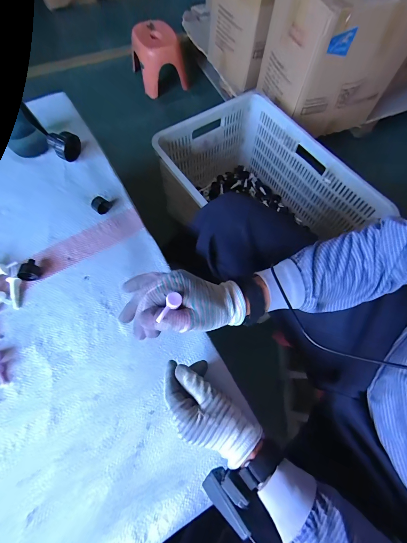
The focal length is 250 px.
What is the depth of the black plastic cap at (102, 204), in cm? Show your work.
Endpoints: (92, 200), (109, 211)
Real size ~ 4.0 cm
Size in the image = sqrt((109 - 92)**2 + (211 - 200)**2) = 20 px
Depth = focal length * real size / size in the image = 250 * 4.0 / 20 = 50.0 cm
